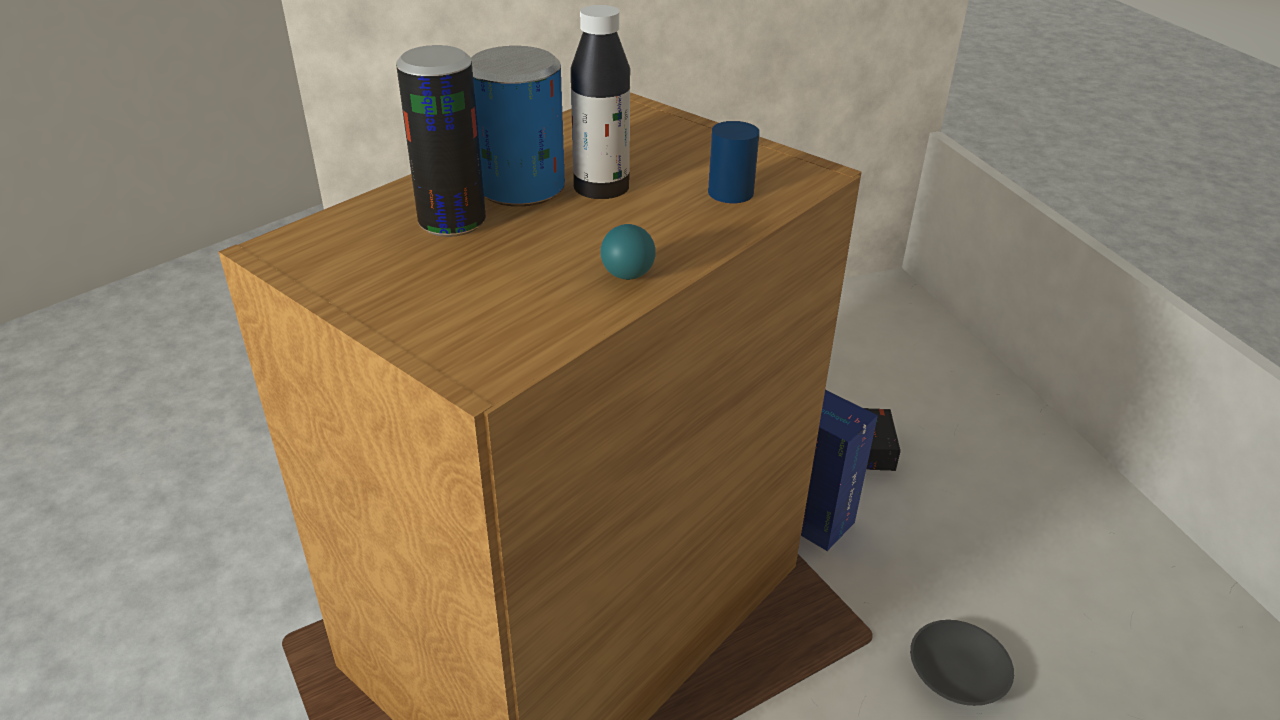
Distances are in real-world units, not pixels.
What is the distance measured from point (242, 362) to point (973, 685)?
233.9 cm

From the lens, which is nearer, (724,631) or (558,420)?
(558,420)

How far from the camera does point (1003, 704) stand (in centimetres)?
100.5

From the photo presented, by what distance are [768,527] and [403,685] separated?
399mm

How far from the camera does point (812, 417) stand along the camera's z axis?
99.0 cm

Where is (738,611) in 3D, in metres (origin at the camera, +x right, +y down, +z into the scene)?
(0.108, 0.277, 1.058)

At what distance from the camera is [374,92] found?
4.027 feet

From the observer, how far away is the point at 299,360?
0.712 metres

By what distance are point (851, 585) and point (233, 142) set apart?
2809 mm

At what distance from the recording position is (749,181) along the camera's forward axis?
31.14 inches

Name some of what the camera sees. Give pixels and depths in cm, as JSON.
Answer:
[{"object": "can", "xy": [442, 138], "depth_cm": 69.3}]

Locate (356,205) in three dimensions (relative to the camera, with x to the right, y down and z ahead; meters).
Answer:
(-0.231, -0.126, 0.784)

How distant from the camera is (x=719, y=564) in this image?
959 mm

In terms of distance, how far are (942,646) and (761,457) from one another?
0.333 m

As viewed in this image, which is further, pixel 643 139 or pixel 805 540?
pixel 805 540

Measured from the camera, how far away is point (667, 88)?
4.457ft

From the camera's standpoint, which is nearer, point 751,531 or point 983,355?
point 751,531

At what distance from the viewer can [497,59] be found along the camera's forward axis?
74.8 cm
